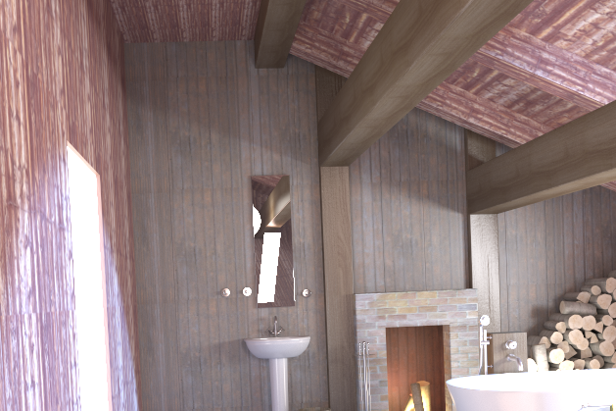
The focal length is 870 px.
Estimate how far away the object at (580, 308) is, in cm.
780.2
